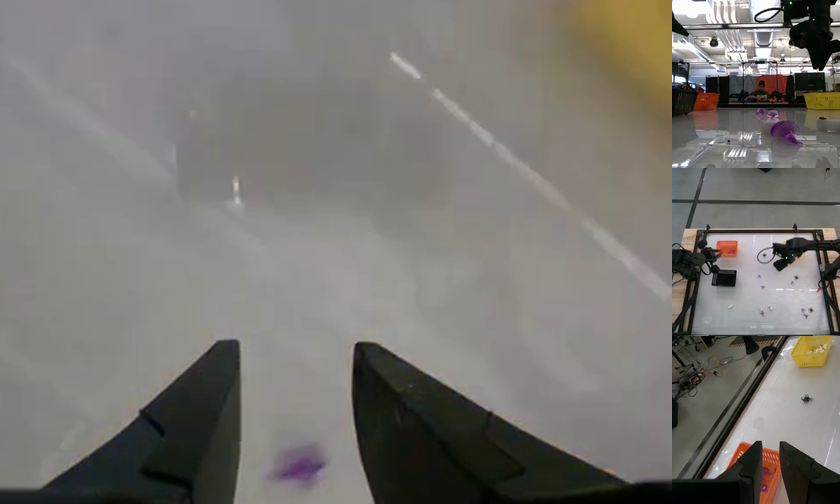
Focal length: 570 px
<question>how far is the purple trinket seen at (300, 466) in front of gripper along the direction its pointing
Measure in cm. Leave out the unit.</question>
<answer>10.9</answer>
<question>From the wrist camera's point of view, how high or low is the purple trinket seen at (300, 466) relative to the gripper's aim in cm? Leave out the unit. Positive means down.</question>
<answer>+10.9</answer>
